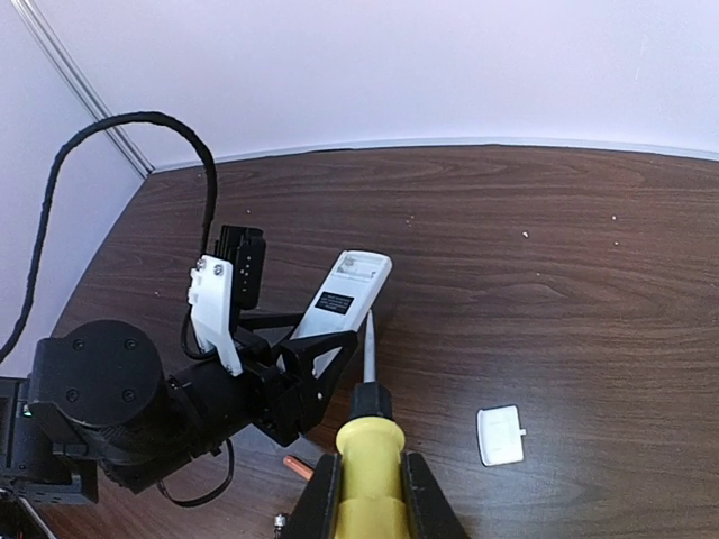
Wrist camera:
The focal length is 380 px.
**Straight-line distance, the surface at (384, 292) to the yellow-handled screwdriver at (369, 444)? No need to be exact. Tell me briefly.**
My estimate is 32 cm.

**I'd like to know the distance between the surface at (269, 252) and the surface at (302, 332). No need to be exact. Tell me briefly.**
Close to 20 cm.

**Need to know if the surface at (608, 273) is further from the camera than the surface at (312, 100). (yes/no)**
no

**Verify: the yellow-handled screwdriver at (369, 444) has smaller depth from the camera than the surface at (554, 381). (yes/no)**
yes

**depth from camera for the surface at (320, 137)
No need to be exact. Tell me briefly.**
60 cm from the camera.

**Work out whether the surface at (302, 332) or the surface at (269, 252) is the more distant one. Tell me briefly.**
Probably the surface at (269, 252).

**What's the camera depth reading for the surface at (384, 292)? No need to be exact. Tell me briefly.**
40 cm, roughly.

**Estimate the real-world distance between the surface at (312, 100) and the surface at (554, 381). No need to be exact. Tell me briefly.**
Estimated: 50 cm.

